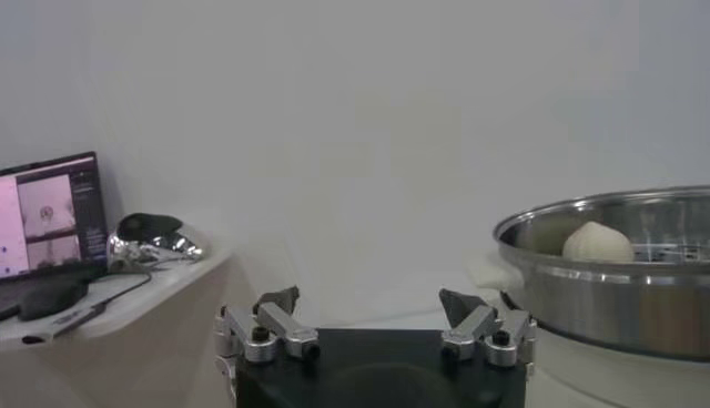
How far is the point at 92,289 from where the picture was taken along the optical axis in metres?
0.635

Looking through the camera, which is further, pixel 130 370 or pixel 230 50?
pixel 130 370

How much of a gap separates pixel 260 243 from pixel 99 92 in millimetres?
483

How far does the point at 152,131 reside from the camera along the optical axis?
0.785 meters

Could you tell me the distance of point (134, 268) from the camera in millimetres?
710

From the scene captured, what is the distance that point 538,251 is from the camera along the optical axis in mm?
481

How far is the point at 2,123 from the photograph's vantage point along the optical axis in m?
0.825

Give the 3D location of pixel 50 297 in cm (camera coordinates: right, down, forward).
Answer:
(-45.0, 12.9, 53.5)

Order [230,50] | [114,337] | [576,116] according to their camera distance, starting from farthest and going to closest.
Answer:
[114,337]
[230,50]
[576,116]

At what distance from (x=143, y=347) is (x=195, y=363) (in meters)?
0.132

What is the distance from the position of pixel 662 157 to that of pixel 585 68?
0.723 ft

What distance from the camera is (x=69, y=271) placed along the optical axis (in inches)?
30.53

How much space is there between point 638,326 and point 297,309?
62.8 cm

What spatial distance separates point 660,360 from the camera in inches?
10.26

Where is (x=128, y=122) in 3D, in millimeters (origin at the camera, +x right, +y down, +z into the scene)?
(-494, -190, 790)

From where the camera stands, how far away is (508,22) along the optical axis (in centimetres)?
68.2

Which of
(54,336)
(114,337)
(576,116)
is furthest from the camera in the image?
(114,337)

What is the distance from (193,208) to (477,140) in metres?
0.609

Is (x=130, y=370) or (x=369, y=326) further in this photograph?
(x=130, y=370)

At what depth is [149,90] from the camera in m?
0.777

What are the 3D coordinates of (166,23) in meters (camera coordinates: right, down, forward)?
(-0.394, -0.389, 0.759)

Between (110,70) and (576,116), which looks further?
(110,70)

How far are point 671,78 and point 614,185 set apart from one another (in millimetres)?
211
